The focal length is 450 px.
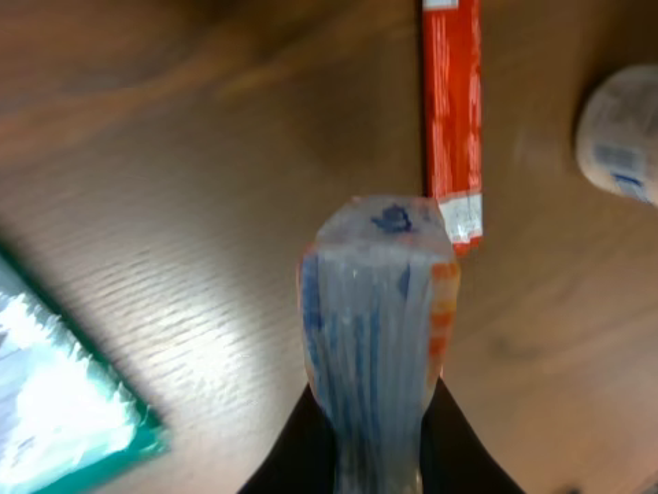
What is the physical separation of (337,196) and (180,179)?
67 mm

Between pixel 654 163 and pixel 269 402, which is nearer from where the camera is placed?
pixel 654 163

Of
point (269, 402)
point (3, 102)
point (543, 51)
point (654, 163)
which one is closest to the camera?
point (3, 102)

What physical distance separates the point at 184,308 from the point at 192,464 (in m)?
0.090

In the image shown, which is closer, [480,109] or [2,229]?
[2,229]

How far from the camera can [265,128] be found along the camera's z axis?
0.605ft

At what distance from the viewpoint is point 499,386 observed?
283 millimetres

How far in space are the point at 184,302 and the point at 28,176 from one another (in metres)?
0.075

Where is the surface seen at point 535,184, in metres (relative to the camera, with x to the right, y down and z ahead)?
(0.112, -0.034, 0.233)

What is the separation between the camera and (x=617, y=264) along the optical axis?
0.901ft

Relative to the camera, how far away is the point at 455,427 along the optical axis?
0.213ft

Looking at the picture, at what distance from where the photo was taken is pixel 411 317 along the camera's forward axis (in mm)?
66

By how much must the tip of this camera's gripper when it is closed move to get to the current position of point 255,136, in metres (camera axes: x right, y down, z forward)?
(-0.037, -0.080, 0.090)

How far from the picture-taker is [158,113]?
0.172 metres

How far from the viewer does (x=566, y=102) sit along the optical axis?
0.220 metres

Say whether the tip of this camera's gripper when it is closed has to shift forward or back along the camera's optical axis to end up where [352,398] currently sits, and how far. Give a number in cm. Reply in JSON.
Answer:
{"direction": "back", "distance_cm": 2.6}

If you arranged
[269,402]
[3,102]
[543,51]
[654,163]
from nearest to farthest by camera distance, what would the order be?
[3,102] → [654,163] → [543,51] → [269,402]

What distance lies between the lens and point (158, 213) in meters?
0.185

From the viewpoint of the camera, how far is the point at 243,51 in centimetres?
17.2

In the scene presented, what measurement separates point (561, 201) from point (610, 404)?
0.194m

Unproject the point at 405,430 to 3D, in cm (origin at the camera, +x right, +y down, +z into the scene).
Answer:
(1.2, 2.8, 6.7)

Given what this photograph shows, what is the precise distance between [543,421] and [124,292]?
290 millimetres

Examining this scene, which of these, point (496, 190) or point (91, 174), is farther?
point (496, 190)

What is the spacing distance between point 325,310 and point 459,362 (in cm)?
22.0

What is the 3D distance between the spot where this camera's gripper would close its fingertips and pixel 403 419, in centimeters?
2.8

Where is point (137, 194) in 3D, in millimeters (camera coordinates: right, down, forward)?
(-74, -21, 180)

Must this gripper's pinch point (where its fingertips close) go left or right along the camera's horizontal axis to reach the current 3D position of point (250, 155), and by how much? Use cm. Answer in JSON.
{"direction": "left", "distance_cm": 4.0}
